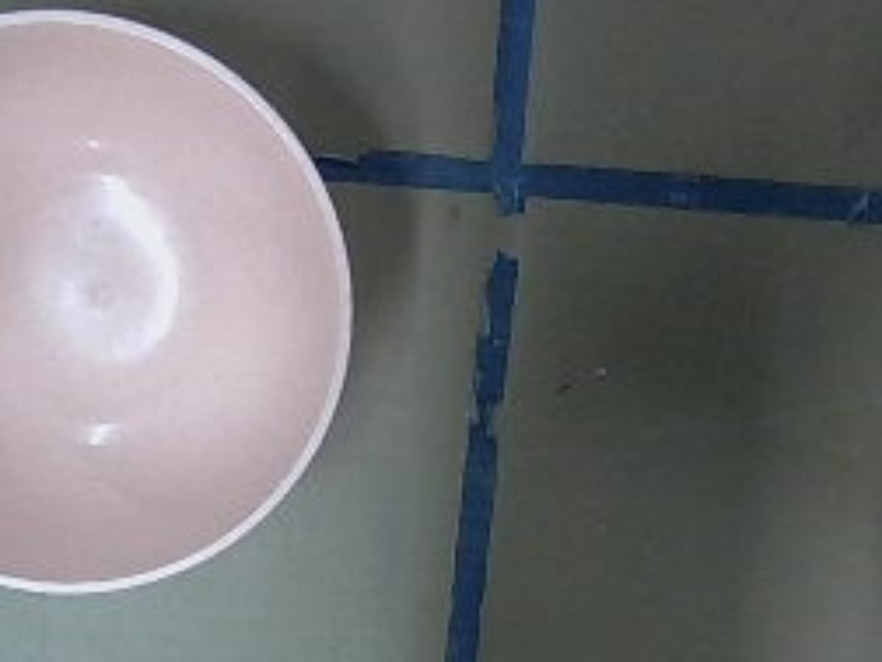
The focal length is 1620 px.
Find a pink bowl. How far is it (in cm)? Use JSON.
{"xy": [64, 264], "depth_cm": 47.3}
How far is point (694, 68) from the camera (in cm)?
46.9
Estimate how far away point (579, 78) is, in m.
0.47
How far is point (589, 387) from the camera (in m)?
0.49
